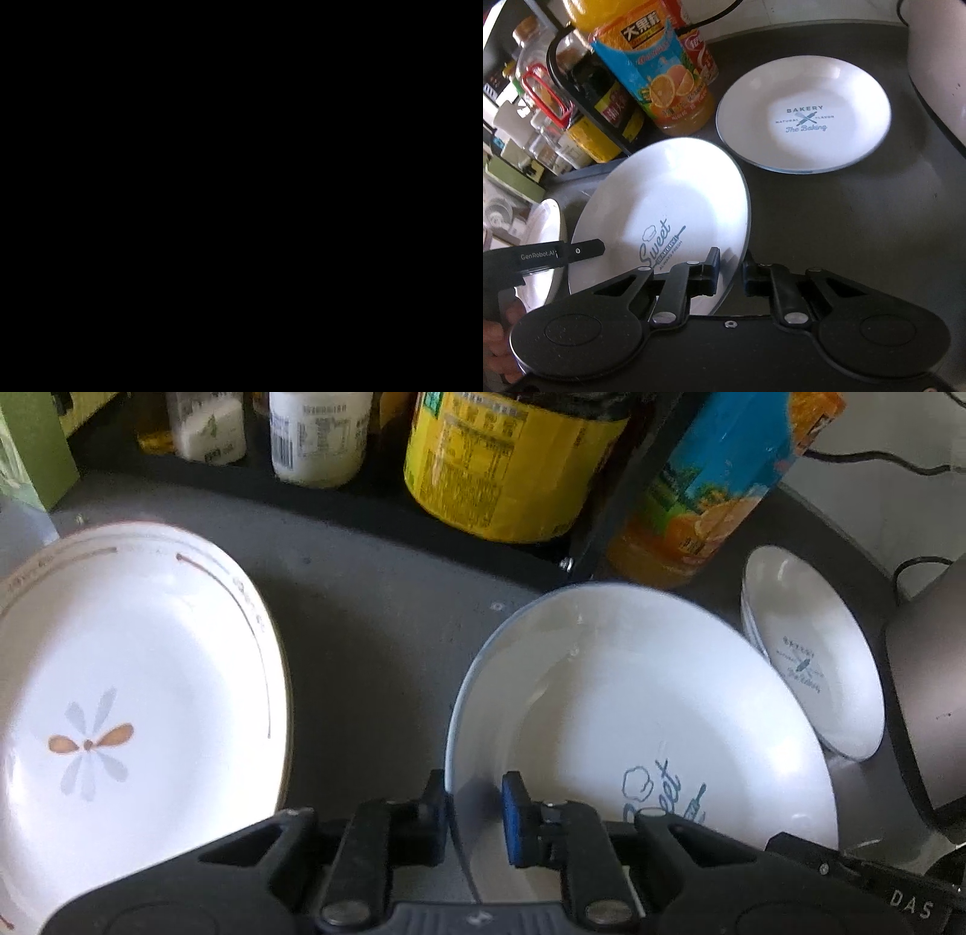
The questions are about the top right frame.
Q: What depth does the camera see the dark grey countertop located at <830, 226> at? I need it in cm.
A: 16.9 centimetres, roughly.
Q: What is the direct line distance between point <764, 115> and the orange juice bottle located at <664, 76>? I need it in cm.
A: It's about 11.8 centimetres.
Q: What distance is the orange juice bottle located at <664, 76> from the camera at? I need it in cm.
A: Estimated at 20.0 centimetres.
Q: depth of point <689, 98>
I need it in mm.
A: Looks like 236 millimetres.
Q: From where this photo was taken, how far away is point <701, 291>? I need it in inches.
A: Its depth is about 3.6 inches.
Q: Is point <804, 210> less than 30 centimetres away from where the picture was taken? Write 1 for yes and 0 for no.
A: 1
